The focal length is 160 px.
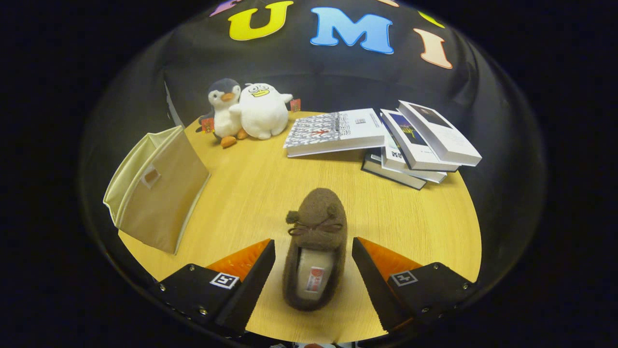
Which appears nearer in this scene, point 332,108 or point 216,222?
point 216,222

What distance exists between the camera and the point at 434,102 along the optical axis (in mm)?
513

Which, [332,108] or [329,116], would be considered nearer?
[329,116]

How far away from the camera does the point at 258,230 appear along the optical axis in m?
0.27

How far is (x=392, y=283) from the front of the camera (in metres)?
0.06

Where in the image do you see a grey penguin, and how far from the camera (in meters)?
(225, 110), 0.369 meters

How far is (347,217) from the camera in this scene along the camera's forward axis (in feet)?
0.94

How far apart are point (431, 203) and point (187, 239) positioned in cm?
55.8

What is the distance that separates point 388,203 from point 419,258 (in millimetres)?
150

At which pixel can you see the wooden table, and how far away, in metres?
[250, 193], 0.329 metres

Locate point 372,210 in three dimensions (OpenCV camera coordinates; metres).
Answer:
(0.116, 0.070, 0.292)

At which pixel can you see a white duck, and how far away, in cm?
(263, 110), 38.8 cm

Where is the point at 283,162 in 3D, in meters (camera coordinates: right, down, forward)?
(-0.076, -0.050, 0.392)

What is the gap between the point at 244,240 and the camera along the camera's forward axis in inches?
9.99

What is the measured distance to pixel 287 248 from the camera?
0.25 m

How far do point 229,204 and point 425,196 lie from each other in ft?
1.45

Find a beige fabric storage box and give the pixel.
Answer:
(157, 185)

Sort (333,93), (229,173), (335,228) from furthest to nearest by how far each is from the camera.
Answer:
(333,93)
(229,173)
(335,228)

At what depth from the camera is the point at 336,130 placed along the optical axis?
36.6cm

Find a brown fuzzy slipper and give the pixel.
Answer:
(316,242)

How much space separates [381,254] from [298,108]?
51.9 centimetres

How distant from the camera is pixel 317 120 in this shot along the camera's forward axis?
1.465ft
